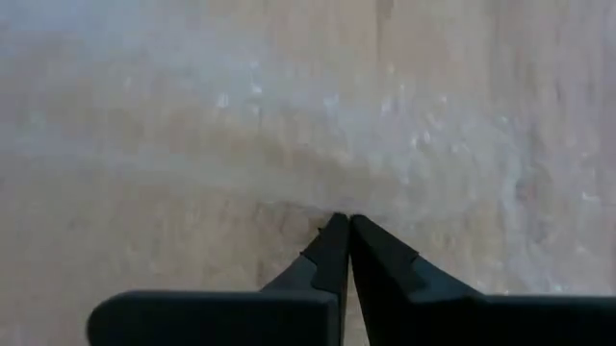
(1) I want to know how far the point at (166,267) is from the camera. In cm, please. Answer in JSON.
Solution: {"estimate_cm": 9.0}
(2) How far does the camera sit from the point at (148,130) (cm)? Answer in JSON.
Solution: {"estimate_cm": 9.0}
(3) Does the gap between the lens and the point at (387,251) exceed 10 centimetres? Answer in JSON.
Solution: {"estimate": false}
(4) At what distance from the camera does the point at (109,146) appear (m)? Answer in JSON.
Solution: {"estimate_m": 0.089}
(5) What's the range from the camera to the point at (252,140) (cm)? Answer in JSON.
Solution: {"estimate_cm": 9.2}
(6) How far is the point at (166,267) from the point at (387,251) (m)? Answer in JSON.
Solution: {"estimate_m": 0.062}
